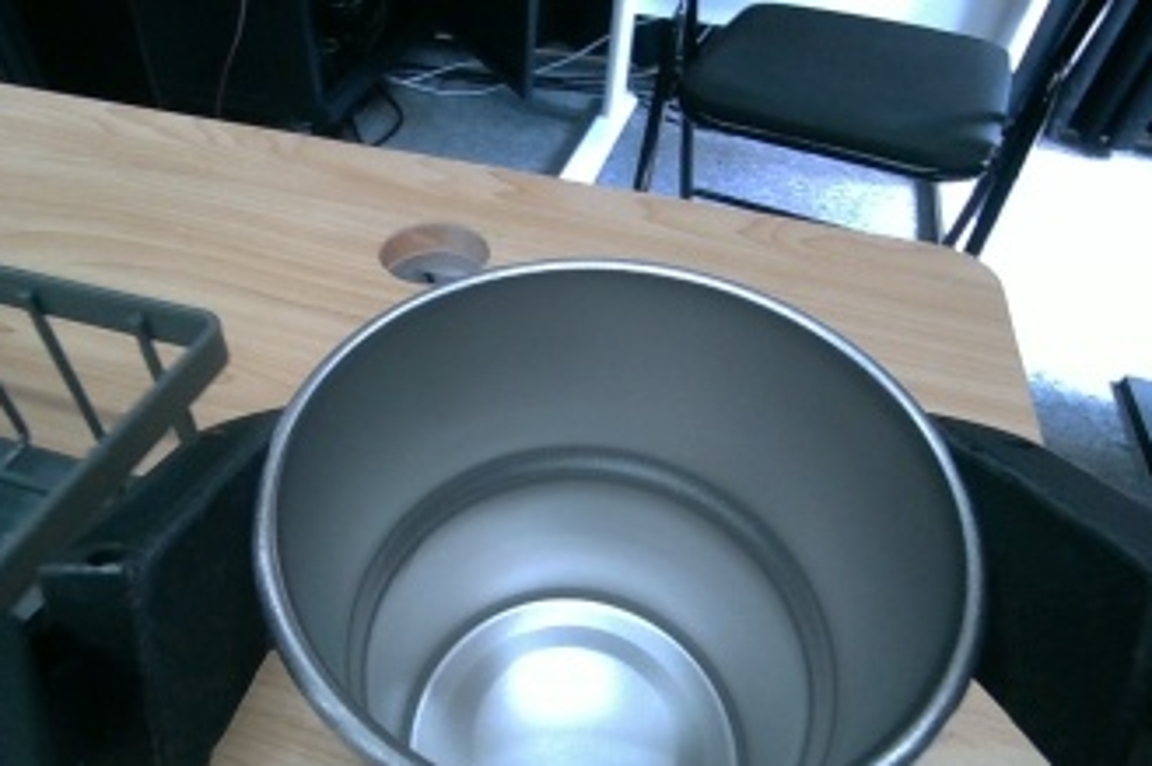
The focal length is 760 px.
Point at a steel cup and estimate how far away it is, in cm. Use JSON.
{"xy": [618, 578], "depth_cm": 12.8}
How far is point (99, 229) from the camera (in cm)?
35.0
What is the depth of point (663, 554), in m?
0.12
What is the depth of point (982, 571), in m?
0.07
